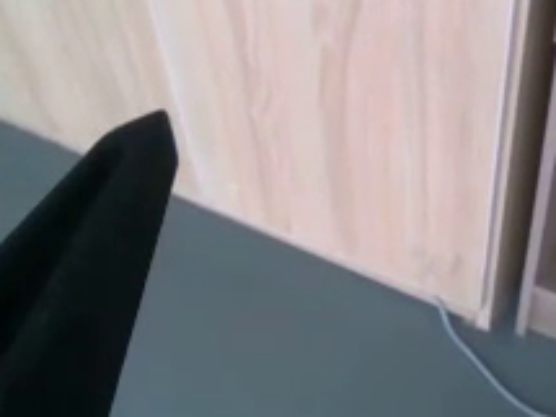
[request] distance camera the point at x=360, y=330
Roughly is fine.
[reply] 1189 mm
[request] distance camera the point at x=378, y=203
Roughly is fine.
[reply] 1040 mm
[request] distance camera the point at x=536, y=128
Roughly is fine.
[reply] 911 mm
